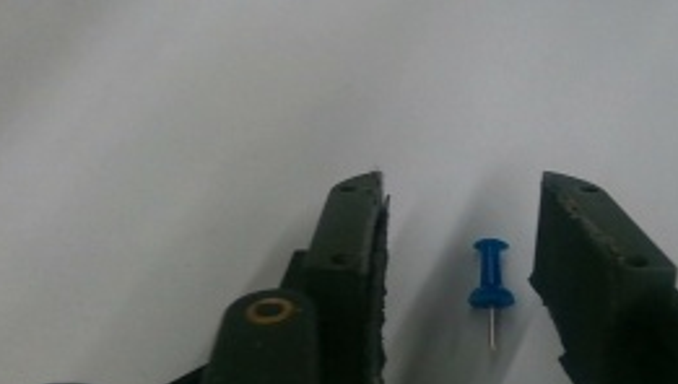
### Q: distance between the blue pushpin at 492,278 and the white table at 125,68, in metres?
Approximately 0.10 metres

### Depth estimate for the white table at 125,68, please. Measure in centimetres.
Approximately 14 centimetres

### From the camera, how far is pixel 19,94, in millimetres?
Approximately 140 millimetres

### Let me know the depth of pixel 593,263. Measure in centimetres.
Approximately 7 centimetres

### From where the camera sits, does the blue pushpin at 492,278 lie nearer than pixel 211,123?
Yes

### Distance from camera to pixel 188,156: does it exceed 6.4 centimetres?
Yes

